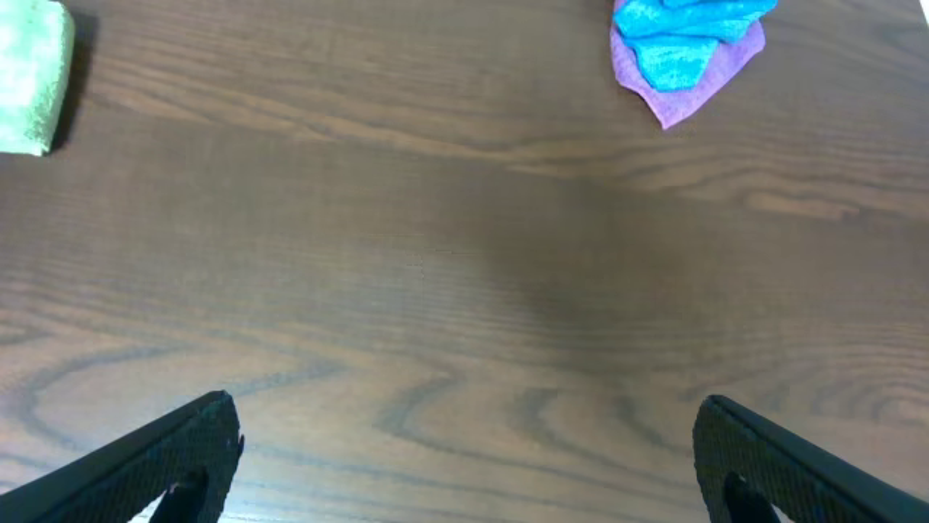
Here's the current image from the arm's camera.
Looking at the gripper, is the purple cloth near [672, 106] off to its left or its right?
Right.
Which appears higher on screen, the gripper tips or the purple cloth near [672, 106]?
The purple cloth near [672, 106].
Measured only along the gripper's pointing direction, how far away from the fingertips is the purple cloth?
39.7 centimetres.
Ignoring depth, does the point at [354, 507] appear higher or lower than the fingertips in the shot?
Lower.
